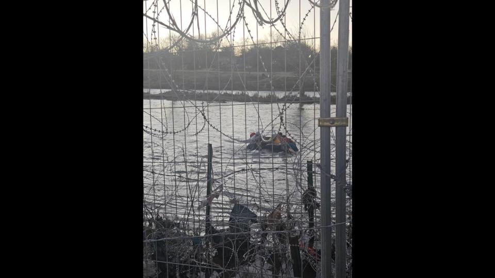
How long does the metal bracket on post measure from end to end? Approximately 0.6 ft.
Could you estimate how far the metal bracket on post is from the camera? Approximately 11.6 ft.
